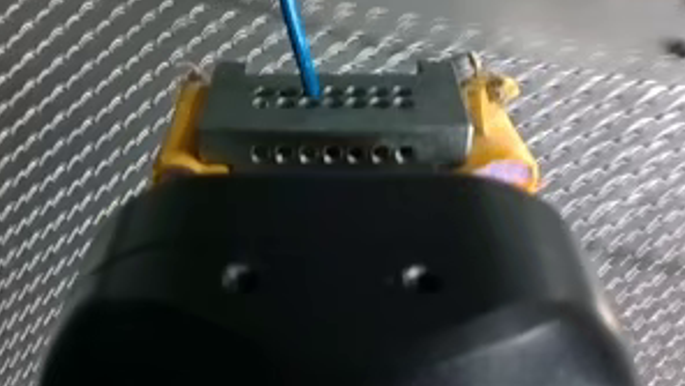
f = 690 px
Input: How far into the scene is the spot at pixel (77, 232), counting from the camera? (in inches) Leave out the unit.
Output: 20.5
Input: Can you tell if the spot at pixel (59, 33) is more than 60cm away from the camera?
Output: No.
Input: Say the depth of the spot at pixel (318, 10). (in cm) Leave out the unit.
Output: 43.5
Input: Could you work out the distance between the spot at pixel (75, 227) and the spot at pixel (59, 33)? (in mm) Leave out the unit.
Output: 149
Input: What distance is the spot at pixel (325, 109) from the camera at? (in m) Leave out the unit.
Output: 0.127
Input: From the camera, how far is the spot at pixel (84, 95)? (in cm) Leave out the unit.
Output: 46.9
